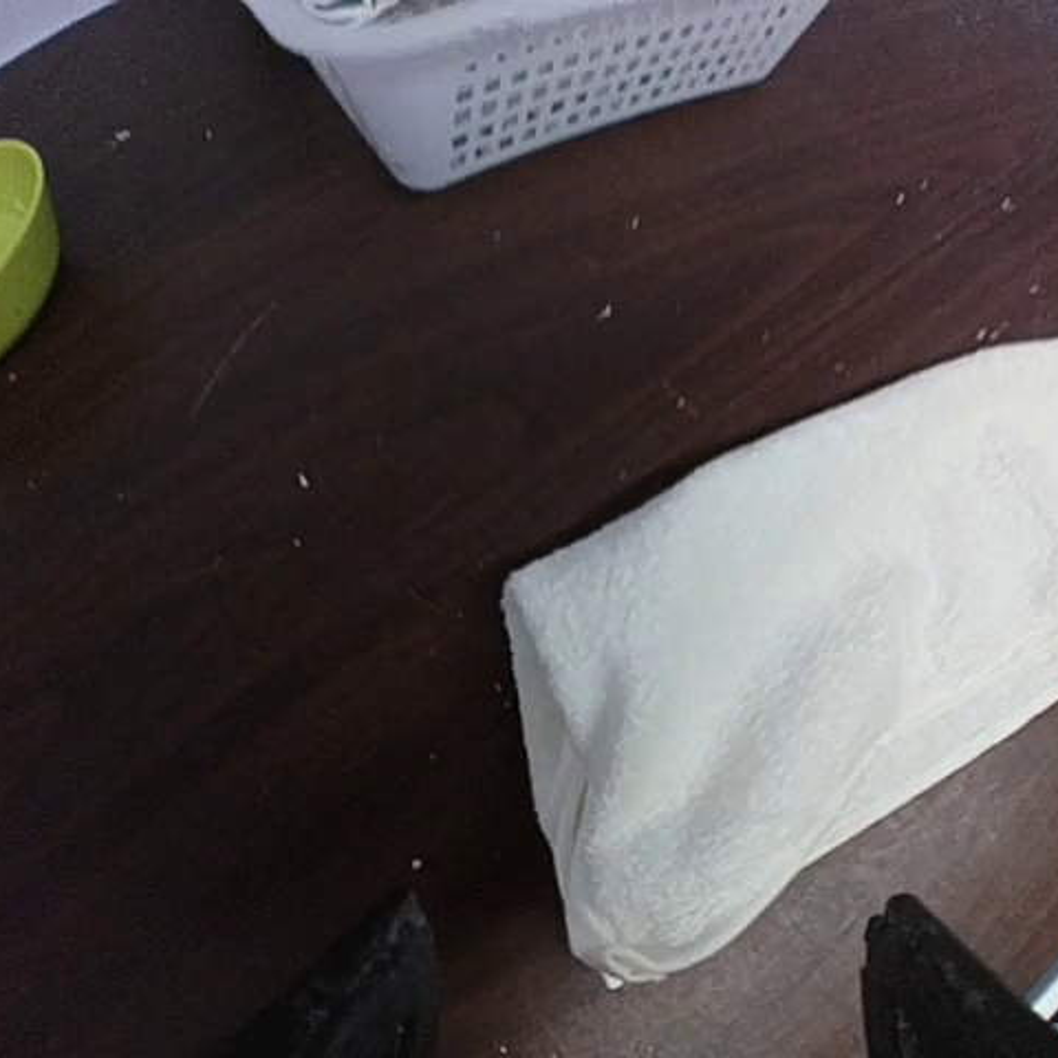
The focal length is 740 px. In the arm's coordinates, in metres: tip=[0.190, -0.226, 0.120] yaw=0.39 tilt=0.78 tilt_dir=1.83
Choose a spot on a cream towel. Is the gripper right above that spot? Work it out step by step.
Cream towel: at (768, 655)
Going straight down, the gripper lands at: (610, 885)
Offset right in the picture ≈ 0.044 m
Offset up in the picture ≈ 0.060 m
Picture right, in the arm's axes = (cos(yaw), sin(yaw)) = (cos(0.39), sin(0.39)) = (0.925, 0.380)
Picture up, in the arm's axes = (-sin(yaw), cos(yaw)) = (-0.380, 0.925)
Move = offset right × picture right + offset up × picture up = 0.044 × (0.925, 0.380) + 0.060 × (-0.380, 0.925) = (0.018, 0.072) m
New position = tip + move = (0.190, -0.226) + (0.018, 0.072) = (0.208, -0.154) m
Length of the move = √(0.018² + 0.072²) = 0.074 m
Lined up (within 0.02 m)? 0.074 ≥ 0.02, so no
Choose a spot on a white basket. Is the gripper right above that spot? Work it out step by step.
White basket: at (463, 87)
Going straight down, the gripper lands at: (610, 885)
Offset right in the picture ≈ -0.056 m
Offset up in the picture ≈ 0.231 m
Picture right, in the arm's axes = (cos(yaw), sin(yaw)) = (cos(0.39), sin(0.39)) = (0.925, 0.380)
Picture up, in the arm's axes = (-sin(yaw), cos(yaw)) = (-0.380, 0.925)
Move = offset right × picture right + offset up × picture up = -0.056 × (0.925, 0.380) + 0.231 × (-0.380, 0.925) = (-0.140, 0.192) m
New position = tip + move = (0.190, -0.226) + (-0.140, 0.192) = (0.050, -0.034) m
Length of the move = √((-0.140)² + 0.192²) = 0.238 m
Lined up (within 0.02 m)? 0.238 ≥ 0.02, so no
